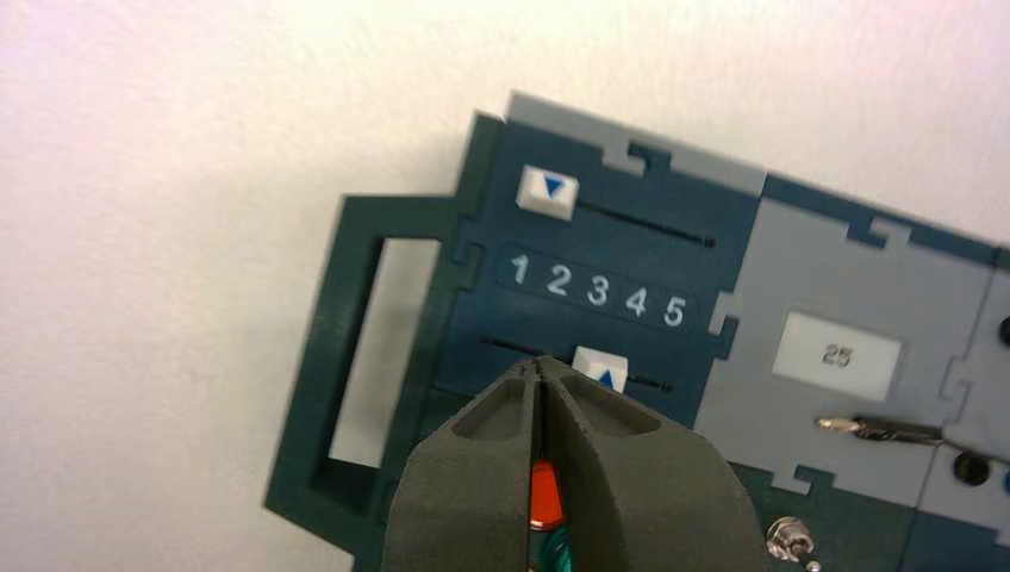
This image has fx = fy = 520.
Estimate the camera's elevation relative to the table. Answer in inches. approximately 10.8 inches
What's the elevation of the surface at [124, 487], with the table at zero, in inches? approximately 0.0 inches
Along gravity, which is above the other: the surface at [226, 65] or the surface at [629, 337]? the surface at [629, 337]
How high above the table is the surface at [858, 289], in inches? approximately 3.4 inches
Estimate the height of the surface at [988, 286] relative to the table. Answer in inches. approximately 3.4 inches
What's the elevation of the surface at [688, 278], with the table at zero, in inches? approximately 3.4 inches
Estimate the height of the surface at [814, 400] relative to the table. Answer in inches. approximately 3.4 inches
